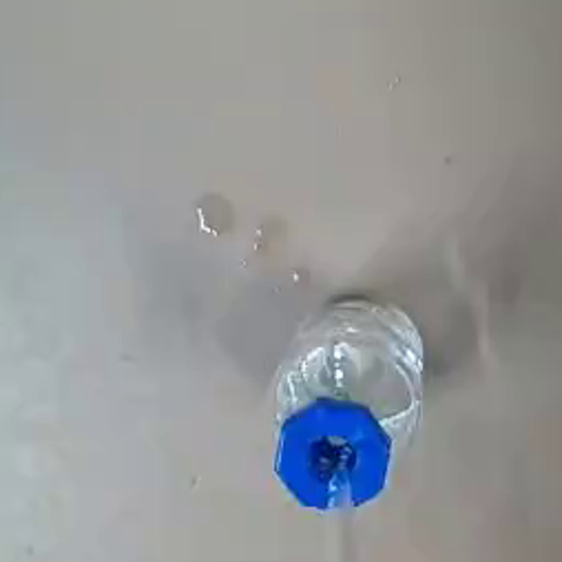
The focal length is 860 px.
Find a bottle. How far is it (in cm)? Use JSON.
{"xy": [350, 375], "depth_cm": 28.5}
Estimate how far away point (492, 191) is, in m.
0.343
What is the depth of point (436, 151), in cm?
34.0
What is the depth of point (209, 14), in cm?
33.0
